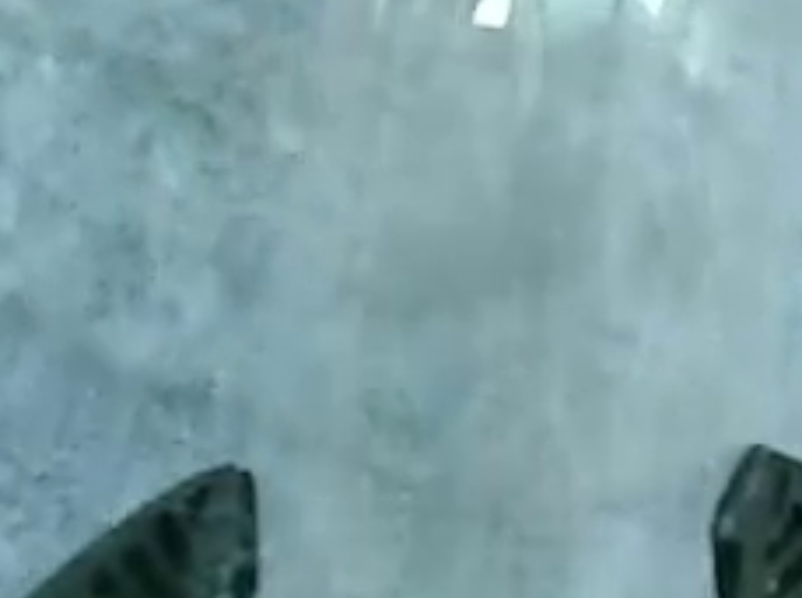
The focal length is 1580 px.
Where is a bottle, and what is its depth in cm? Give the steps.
Position in the image: (534, 218)
Endpoints: (261, 318), (776, 376)
Span in the image = √((776 − 261)² + (376 − 318)²) = 518 px
Real span ≈ 5.1 cm
Distance from the camera = focal length × real span ÷ span in the image = 1580 × 5.1 ÷ 518 = 15.6 cm
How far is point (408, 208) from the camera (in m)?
0.151
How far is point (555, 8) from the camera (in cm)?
15.7
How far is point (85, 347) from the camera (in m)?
0.140
